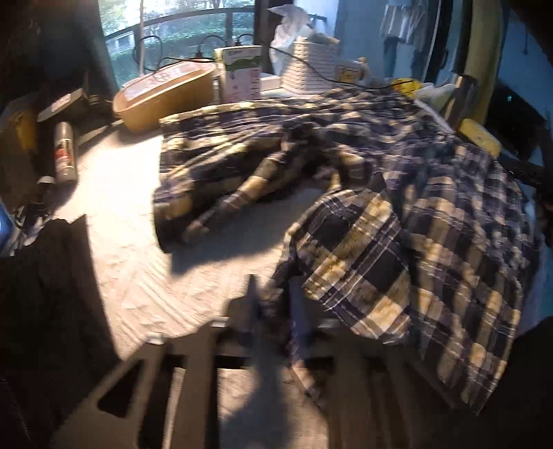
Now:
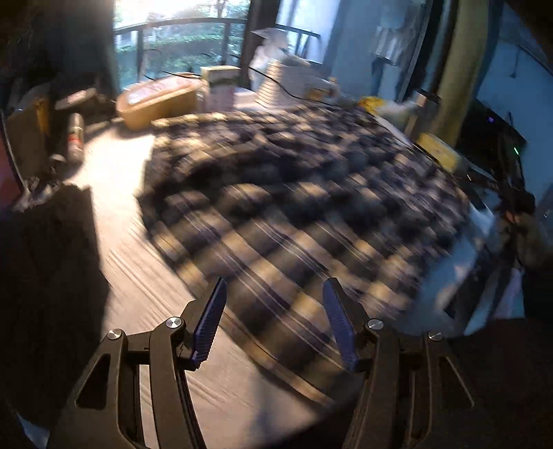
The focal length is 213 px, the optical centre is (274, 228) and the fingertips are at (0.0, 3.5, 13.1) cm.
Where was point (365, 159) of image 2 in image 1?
[433, 153]
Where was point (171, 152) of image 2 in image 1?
[188, 155]
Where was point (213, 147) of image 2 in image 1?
[244, 145]
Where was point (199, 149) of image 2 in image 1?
[226, 148]
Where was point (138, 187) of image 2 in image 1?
[149, 202]
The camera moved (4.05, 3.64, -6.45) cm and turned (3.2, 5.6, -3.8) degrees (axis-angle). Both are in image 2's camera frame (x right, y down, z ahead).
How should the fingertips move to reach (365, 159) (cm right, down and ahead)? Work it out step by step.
In image 1: (433, 153)
Lens distortion: too large to triangulate
Depth by eye ≈ 28.8 cm
Right of the camera ≈ 13.8 cm
Down from the camera ≈ -10.5 cm
From the fingertips = (right, down, depth) − fingertips = (13.8, -10.5, 28.8) − (0.0, 3.5, 13.1) = (13.8, -14.0, 15.7) cm
If I closed now, would that point be between the fingertips? no
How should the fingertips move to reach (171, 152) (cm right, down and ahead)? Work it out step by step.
In image 1: (188, 155)
Lens distortion: too large to triangulate
Depth by eye ≈ 23.0 cm
Right of the camera ≈ -12.8 cm
Down from the camera ≈ -9.5 cm
From the fingertips = (right, down, depth) − fingertips = (-12.8, -9.5, 23.0) − (0.0, 3.5, 13.1) = (-12.8, -13.0, 9.9) cm
If I closed now, would that point be between the fingertips? no
